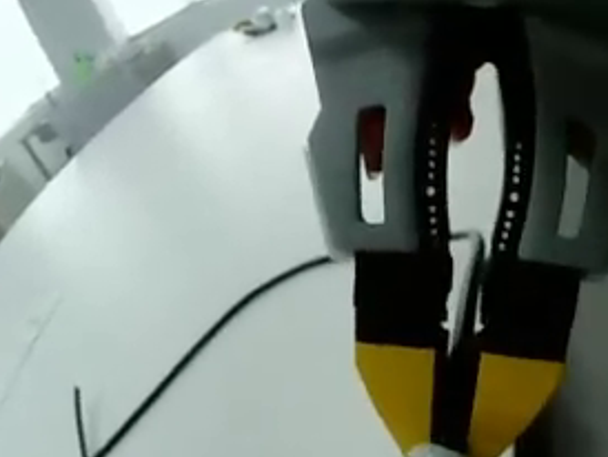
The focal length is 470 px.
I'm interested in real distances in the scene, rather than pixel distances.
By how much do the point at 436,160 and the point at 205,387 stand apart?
28.0 cm

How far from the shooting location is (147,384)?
0.360 meters

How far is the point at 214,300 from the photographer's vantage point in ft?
1.331

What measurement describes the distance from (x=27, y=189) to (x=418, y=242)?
3.415 metres

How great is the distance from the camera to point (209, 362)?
1.139 feet

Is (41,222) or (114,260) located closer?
(114,260)

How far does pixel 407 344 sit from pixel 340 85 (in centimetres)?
6.3

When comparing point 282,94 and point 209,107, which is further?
point 209,107

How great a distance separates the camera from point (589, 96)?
0.282ft

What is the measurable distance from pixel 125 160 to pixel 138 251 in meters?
0.419

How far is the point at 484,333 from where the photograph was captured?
0.099m

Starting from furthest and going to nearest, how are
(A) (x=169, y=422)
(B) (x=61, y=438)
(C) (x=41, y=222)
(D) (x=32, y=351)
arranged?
1. (C) (x=41, y=222)
2. (D) (x=32, y=351)
3. (B) (x=61, y=438)
4. (A) (x=169, y=422)

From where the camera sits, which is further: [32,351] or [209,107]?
[209,107]

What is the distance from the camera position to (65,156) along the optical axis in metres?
2.819

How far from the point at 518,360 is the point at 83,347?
0.466m

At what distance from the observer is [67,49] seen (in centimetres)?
247.5

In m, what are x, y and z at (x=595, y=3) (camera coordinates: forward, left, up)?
(0.076, -0.056, 0.050)

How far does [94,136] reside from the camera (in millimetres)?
1410

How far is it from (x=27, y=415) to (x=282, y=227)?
341 mm

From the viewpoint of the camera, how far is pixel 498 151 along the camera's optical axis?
39.9 centimetres

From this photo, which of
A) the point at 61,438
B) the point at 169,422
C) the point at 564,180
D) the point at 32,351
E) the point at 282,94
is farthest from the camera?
the point at 282,94

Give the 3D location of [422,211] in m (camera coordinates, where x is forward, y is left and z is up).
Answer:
(0.103, -0.026, 0.004)

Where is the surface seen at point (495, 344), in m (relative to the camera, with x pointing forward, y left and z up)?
(0.098, -0.043, -0.026)
